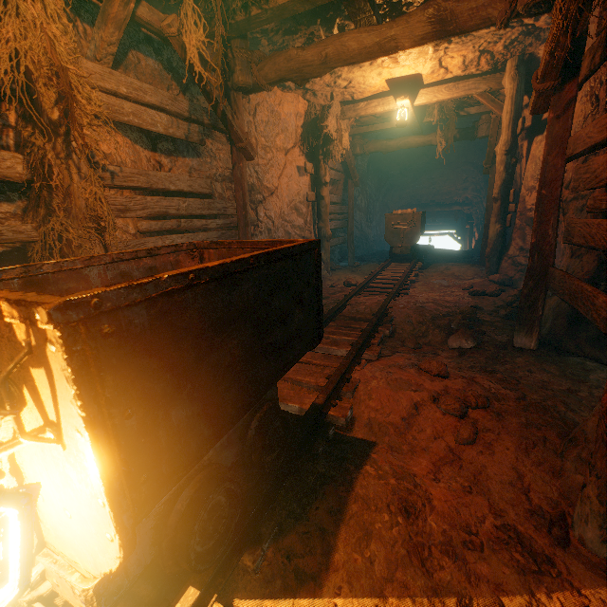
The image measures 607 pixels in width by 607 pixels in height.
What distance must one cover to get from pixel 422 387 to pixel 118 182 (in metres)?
3.91

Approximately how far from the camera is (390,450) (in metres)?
2.28

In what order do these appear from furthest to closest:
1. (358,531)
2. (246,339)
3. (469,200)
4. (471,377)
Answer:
(469,200) > (471,377) > (358,531) > (246,339)

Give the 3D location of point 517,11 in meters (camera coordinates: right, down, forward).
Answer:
(2.28, -3.10, 3.23)

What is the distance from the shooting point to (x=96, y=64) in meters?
3.14

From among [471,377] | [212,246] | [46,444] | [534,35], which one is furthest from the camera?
[534,35]

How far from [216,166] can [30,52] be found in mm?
2860

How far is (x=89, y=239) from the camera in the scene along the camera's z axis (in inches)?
113

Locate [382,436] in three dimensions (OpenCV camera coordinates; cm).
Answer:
(64, 108, 246)

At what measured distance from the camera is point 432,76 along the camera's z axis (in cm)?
657

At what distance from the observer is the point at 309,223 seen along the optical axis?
8.29 meters

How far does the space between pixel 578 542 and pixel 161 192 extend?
16.1ft

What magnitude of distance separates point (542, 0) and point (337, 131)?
505 centimetres

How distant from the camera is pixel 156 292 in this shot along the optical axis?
86 cm

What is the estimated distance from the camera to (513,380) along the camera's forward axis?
3.03 meters

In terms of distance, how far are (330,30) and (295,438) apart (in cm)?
550

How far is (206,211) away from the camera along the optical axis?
4684mm

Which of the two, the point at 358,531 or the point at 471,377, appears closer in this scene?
the point at 358,531

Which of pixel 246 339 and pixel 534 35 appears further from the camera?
pixel 534 35

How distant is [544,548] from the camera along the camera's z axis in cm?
162

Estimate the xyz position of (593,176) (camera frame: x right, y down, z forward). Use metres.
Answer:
(2.42, -1.06, 2.53)

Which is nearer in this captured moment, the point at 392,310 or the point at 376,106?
the point at 392,310

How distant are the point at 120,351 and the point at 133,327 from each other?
2.6 inches
